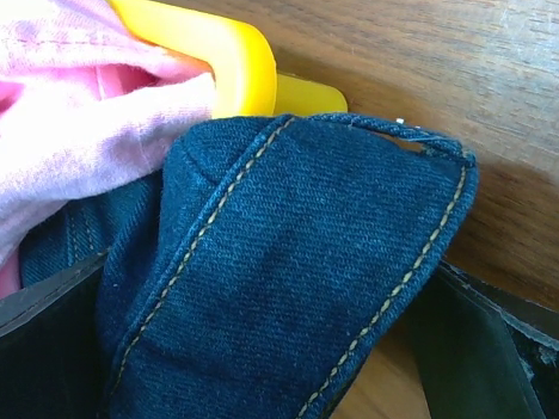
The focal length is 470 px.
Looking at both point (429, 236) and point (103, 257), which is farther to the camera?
point (103, 257)

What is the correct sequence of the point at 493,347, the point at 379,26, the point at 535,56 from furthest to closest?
the point at 379,26 > the point at 535,56 > the point at 493,347

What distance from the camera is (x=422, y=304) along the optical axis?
131 millimetres

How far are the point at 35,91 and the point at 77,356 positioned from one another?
72mm

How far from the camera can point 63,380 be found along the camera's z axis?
102 millimetres

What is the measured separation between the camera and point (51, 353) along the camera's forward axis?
9.6cm

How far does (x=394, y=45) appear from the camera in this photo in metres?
0.152

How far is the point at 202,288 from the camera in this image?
0.310ft

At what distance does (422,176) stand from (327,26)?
0.315 feet

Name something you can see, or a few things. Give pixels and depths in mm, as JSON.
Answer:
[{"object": "denim jacket", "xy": [292, 300], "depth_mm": 94}]

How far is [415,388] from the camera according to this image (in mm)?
155

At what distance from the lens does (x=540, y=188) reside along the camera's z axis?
4.86 inches

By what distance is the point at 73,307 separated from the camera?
0.106 m

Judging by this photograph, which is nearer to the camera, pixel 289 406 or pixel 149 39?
pixel 289 406

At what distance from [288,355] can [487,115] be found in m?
0.088

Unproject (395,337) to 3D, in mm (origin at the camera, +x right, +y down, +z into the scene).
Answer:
(39, 43, 159)

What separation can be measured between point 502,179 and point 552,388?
0.233ft

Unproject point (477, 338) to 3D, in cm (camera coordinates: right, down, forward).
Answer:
(4.1, 2.6, 9.8)
